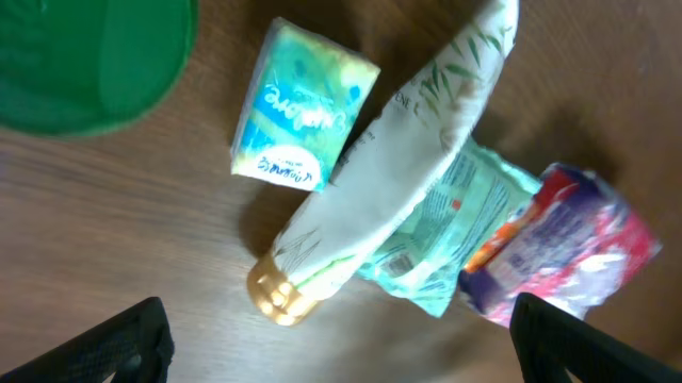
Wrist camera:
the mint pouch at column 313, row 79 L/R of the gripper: left
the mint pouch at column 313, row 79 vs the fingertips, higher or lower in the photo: higher
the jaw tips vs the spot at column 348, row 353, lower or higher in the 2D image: higher
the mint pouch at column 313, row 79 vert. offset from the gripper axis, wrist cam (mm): 50 up
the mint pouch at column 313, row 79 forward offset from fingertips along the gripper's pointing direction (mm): 90
